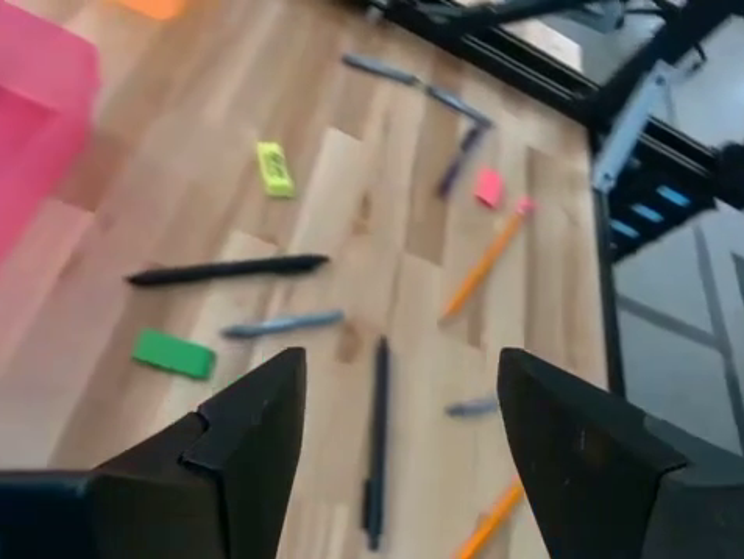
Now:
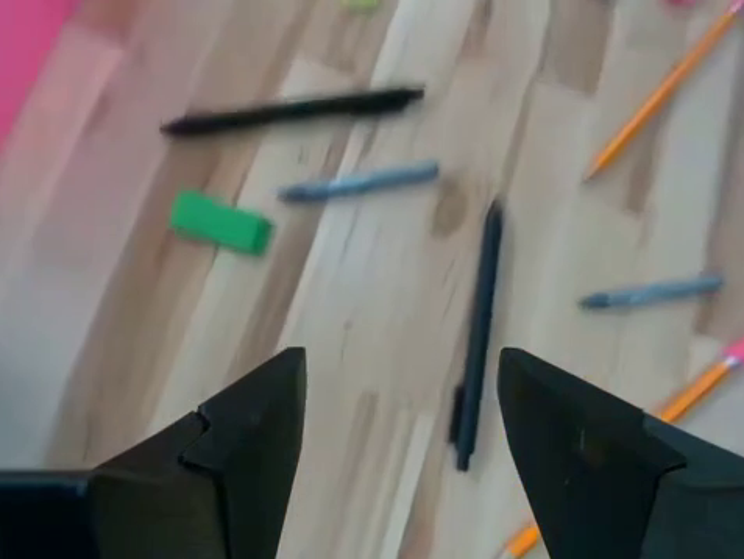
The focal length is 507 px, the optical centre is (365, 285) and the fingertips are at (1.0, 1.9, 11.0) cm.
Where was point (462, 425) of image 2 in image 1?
[371, 510]
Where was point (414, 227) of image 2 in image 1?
[324, 357]
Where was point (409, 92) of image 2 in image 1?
[316, 259]
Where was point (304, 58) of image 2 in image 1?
[239, 231]
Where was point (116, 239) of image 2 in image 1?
[83, 369]
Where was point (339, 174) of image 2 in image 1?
[267, 317]
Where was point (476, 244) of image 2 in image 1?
[370, 369]
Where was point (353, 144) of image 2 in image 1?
[277, 295]
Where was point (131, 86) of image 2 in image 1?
[100, 247]
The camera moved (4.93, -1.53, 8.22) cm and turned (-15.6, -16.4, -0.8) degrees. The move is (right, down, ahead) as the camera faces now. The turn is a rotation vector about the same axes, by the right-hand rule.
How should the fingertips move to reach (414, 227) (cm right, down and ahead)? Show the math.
Match in image 1: (324, 357)
Lens distortion: small
Without the rotation = (324, 357) rotated by (15.6, 16.4, 0.8) degrees = (472, 218)
Disparity in x = 472 - 414 = 58 px
Pixels from centre = 472 - 365 = 107 px
Depth = (focal length * move right - pixels from centre * move ahead) / disparity = (507 * 4.93 - 107 * 8.22) / 58 = (2499.51 - 879.54) / 58 = 1619.97 / 58 = 27.9 cm
Right of the camera = (x - centre x) * depth / focal length = (414 - 365) * 27.9 / 507 = 2.7 cm
Down from the camera = (y - centre y) * depth / focal length = (227 - 285) * 27.9 / 507 = -3.2 cm
From the fingertips = (right, down, depth) - fingertips = (2.7, -3.2, 27.9) - (1.0, 1.9, 11.0) = (1.7, -5.1, 16.9) cm
Would closing now pinch that exact spot? no
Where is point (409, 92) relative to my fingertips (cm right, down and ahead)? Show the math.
Match in image 1: (316, 259)
Lens distortion: small
Without the rotation = (316, 259) rotated by (15.6, 16.4, 0.8) degrees = (466, 113)
Disparity in x = 466 - 409 = 57 px
Pixels from centre = 466 - 365 = 101 px
Depth = (focal length * move right - pixels from centre * move ahead) / disparity = (507 * 4.93 - 101 * 8.22) / 57 = (2499.51 - 830.22) / 57 = 1669.29 / 57 = 29.3 cm
Right of the camera = (x - centre x) * depth / focal length = (409 - 365) * 29.3 / 507 = 2.5 cm
Down from the camera = (y - centre y) * depth / focal length = (92 - 285) * 29.3 / 507 = -11.2 cm
From the fingertips = (right, down, depth) - fingertips = (2.5, -11.2, 29.3) - (1.0, 1.9, 11.0) = (1.5, -13.1, 18.3) cm
Would closing now pinch that exact spot? no
